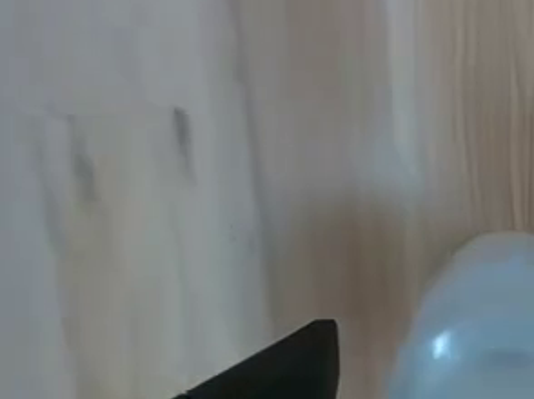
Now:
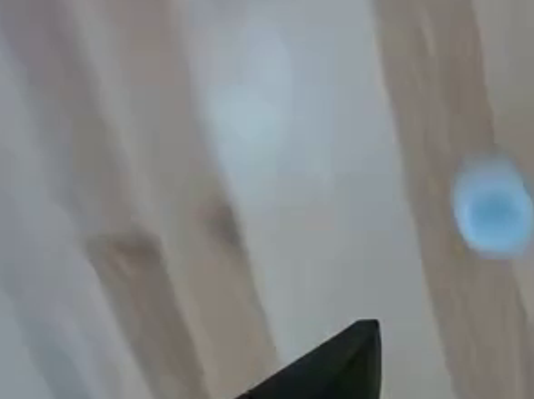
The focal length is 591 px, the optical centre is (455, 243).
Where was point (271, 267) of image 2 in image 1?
out of view
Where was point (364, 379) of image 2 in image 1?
on the gripper
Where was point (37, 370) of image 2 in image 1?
out of view
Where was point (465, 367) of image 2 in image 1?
out of view
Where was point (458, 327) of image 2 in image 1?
out of view
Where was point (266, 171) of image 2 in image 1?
out of view
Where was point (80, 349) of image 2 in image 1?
out of view
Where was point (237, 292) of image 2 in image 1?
out of view
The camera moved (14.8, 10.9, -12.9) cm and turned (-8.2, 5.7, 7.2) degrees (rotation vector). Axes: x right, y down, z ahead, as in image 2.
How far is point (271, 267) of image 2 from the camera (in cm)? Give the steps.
Same point in image 1: out of view, so can't triangulate
Depth ≈ 30.6 cm
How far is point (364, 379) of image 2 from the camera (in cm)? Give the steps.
Same point in image 1: it moves with the camera, so can't triangulate
Depth ≈ 9.1 cm
